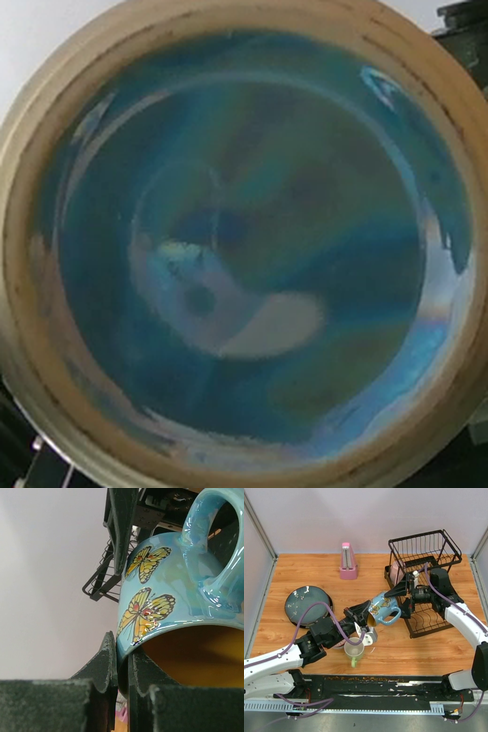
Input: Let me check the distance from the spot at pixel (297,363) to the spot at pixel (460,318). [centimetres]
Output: About 2.6 cm.
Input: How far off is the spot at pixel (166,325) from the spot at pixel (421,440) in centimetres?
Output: Close to 4.2 cm.
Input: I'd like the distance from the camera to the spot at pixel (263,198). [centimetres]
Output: The spot at pixel (263,198) sits about 12.4 cm away.
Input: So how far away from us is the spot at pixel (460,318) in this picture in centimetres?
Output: Close to 11.8 cm.
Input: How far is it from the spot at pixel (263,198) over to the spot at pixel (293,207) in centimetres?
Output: ~0.5 cm
